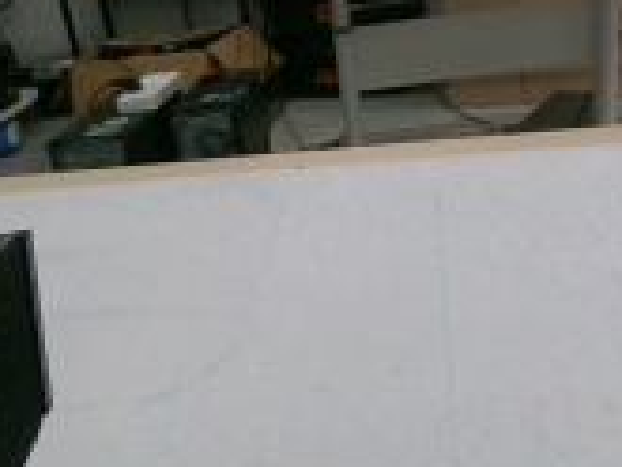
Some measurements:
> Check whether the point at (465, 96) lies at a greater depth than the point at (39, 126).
nope
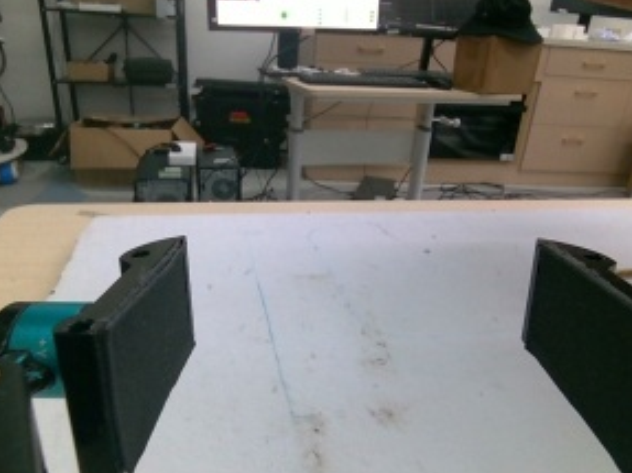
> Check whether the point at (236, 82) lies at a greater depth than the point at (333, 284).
yep
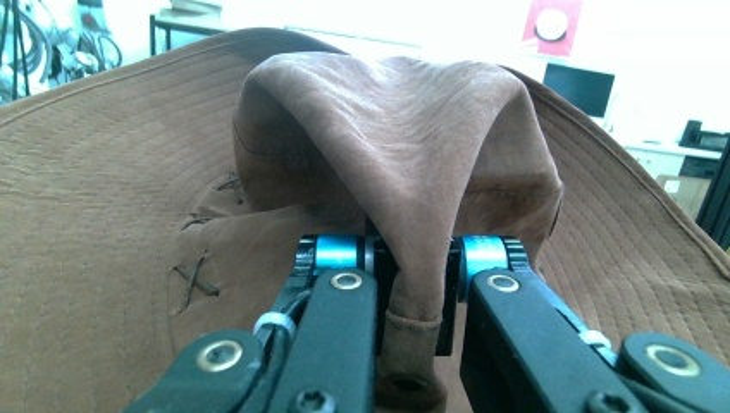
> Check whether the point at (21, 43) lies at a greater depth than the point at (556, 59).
nope
